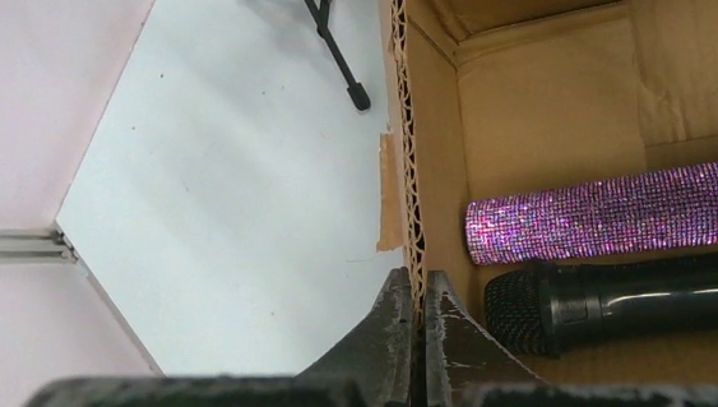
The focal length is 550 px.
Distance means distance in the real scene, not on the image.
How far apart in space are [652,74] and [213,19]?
43.0cm

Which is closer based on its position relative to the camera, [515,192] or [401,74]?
[401,74]

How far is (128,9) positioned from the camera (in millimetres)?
633

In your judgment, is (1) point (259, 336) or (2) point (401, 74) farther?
(1) point (259, 336)

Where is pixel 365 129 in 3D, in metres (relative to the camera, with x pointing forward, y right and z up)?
(0.449, 0.007, 0.060)

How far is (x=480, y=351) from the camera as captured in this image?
87mm

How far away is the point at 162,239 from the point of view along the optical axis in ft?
1.94

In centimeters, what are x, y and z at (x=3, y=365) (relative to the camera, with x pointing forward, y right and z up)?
(57.5, -34.2, -15.8)

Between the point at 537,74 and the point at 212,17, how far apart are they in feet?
1.23

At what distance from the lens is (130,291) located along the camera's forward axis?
61.7 cm

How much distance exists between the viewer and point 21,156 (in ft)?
2.15

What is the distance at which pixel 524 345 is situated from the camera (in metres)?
0.27

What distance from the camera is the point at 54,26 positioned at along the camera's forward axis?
599 mm

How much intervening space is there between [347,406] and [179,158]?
0.57m

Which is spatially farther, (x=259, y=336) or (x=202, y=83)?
(x=202, y=83)

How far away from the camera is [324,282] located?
18.25 inches

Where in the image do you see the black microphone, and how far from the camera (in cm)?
(714, 288), 23.3 cm

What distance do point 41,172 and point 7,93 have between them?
10.7 cm
